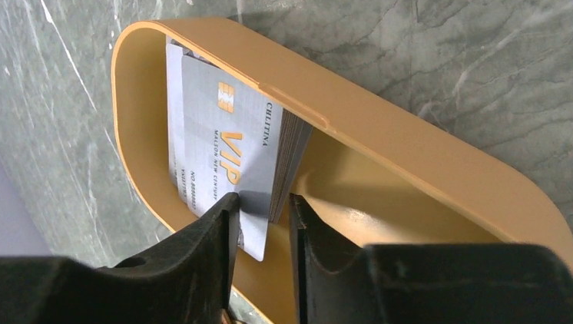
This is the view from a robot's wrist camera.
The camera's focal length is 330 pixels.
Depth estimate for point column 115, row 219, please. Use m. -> 0.344
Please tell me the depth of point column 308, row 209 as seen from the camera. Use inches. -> 4.8
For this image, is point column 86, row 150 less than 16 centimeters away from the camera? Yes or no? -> No.
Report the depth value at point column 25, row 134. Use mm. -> 432
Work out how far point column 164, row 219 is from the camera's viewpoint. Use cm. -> 17.3
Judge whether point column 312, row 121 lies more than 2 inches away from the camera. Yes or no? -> Yes.
